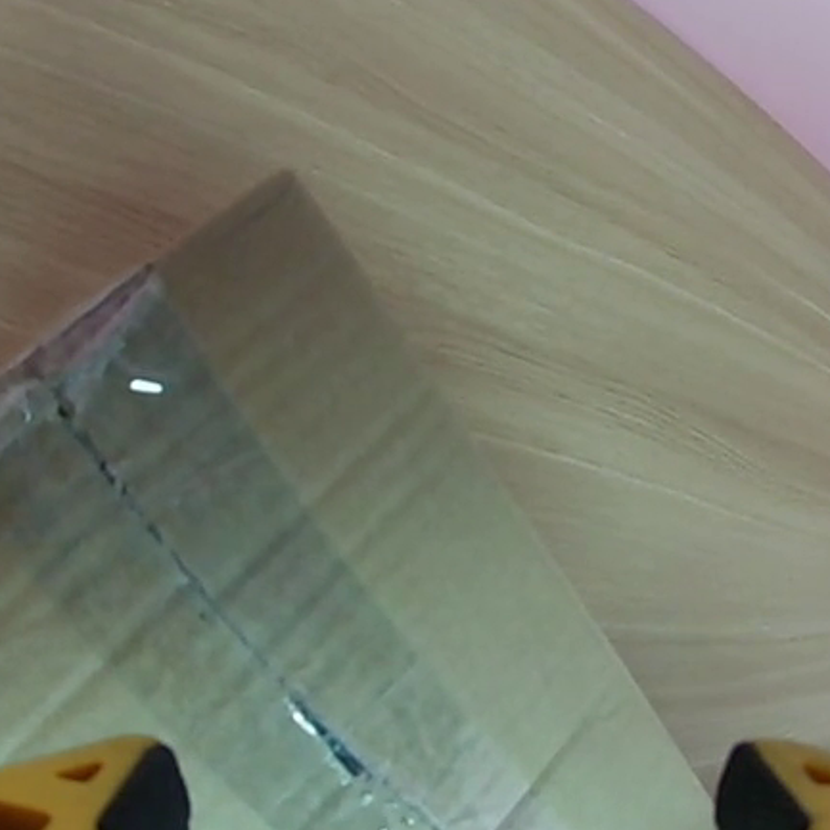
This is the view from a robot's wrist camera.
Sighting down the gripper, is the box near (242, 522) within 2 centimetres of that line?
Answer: No
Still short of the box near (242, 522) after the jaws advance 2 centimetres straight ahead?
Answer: Yes
